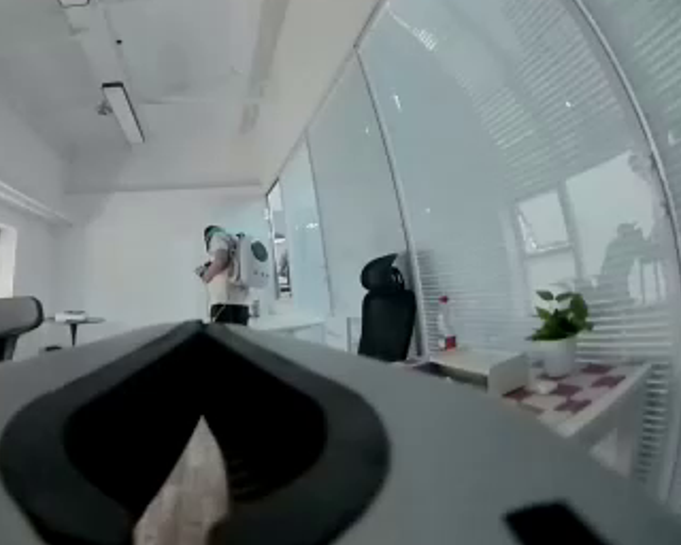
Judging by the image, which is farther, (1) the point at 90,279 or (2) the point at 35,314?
(1) the point at 90,279

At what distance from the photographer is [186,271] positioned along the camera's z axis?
13.352ft

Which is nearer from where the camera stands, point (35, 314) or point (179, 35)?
point (35, 314)

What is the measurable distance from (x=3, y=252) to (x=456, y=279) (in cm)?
424.9

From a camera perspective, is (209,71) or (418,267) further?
(209,71)

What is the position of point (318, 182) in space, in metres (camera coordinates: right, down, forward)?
(-0.160, -0.731, 2.632)

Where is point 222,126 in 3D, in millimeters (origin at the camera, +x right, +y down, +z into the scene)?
(-1667, -2134, 4207)

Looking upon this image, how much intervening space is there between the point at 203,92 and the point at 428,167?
302.3 cm

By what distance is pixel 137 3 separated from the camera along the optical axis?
5.305 ft

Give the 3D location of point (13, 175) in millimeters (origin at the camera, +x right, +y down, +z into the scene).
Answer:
(-3359, -806, 2111)

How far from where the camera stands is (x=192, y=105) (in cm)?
345.9

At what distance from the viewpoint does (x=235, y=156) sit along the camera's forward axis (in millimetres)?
4421

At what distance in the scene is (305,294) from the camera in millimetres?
3315

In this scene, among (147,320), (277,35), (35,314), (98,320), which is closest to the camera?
(35,314)

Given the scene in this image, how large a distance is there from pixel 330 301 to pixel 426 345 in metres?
1.160

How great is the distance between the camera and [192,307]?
4.103 metres

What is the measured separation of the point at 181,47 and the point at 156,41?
0.284 metres

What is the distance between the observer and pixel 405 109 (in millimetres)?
1479

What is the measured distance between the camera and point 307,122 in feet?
8.472

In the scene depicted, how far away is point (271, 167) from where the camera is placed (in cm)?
388.5

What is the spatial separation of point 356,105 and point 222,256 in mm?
1500

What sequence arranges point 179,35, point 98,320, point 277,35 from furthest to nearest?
1. point 98,320
2. point 277,35
3. point 179,35

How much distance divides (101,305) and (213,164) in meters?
2.617
